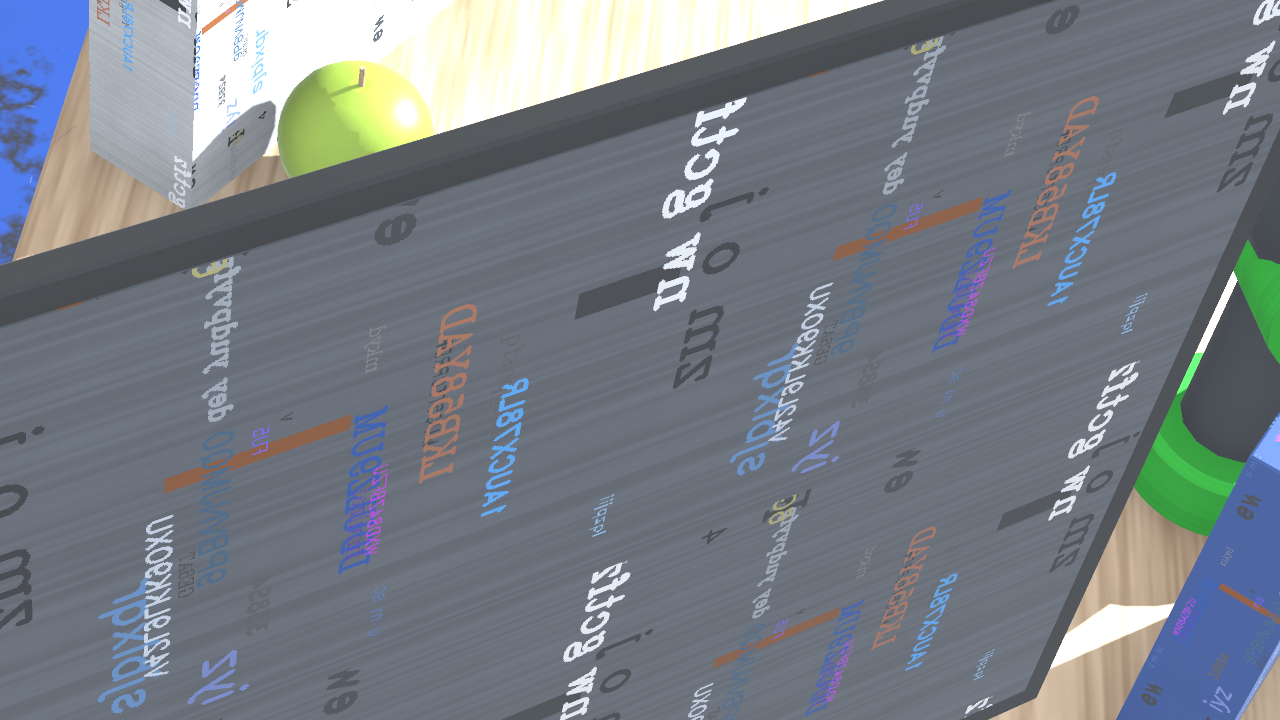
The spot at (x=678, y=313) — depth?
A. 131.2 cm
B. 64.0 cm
B.
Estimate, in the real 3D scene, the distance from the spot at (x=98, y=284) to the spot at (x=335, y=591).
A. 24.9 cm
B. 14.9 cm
B.
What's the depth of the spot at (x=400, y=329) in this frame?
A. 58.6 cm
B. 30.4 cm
A.
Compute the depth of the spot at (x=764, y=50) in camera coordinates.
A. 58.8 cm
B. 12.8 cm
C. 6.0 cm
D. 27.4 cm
A.
